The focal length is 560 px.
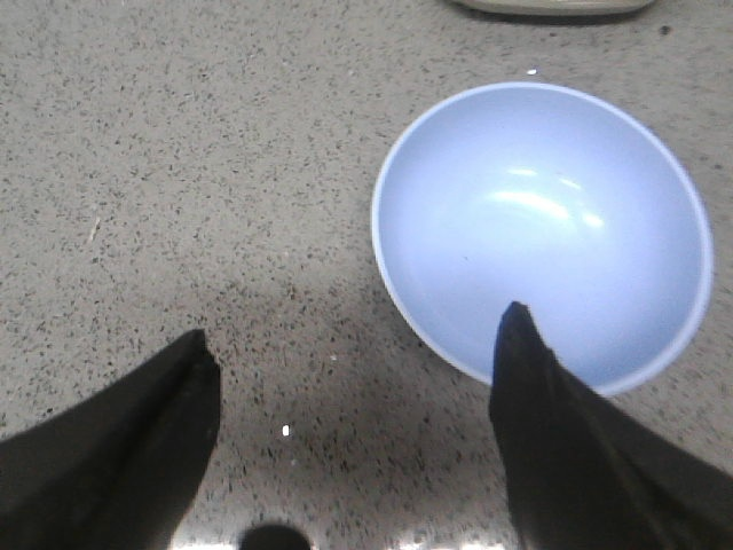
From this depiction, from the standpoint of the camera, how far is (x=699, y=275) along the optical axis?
0.22 meters

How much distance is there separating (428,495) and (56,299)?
192 mm

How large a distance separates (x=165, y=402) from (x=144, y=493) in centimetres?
1.3

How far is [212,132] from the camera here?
29.9 cm

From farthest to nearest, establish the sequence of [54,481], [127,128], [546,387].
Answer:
[127,128]
[546,387]
[54,481]

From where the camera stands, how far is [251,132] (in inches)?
11.82

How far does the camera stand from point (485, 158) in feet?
0.88

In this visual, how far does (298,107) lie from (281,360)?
13.7 cm

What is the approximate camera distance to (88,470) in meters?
0.07

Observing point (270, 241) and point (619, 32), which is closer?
point (270, 241)

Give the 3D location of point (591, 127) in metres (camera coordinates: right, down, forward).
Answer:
(0.099, -0.054, 0.251)

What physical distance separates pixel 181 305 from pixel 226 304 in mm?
21

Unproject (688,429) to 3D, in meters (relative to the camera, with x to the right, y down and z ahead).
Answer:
(0.142, 0.079, 0.250)

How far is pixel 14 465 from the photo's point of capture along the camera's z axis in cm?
6.6

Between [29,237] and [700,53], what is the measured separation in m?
0.37

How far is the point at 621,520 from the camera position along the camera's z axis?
0.235ft

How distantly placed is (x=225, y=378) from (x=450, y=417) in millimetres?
103

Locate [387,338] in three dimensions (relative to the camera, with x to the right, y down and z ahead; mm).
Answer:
(9, 42, 263)

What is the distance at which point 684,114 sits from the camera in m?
0.31

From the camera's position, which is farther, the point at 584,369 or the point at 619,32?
the point at 619,32

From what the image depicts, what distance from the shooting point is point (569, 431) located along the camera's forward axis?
0.08m

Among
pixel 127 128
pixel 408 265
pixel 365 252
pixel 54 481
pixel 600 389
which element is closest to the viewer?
pixel 54 481

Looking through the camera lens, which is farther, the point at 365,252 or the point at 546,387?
the point at 365,252
